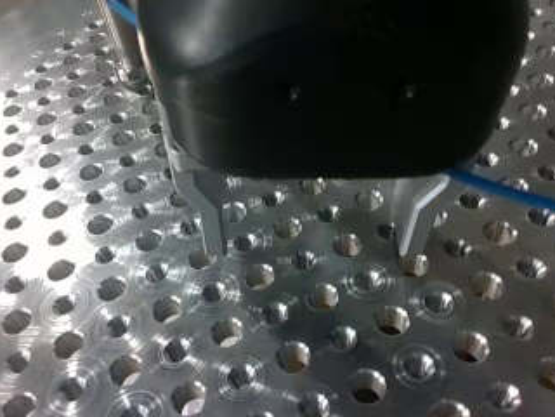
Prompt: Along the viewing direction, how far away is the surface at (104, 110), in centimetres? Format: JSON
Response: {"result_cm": 22.2}

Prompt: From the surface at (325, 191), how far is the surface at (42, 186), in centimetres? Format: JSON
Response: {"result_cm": 10.4}

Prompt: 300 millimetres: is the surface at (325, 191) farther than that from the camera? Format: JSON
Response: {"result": false}

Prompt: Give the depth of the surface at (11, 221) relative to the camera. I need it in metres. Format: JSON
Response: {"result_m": 0.184}

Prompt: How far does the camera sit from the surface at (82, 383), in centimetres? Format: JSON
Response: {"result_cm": 13.9}

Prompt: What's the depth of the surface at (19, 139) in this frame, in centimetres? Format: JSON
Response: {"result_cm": 21.6}

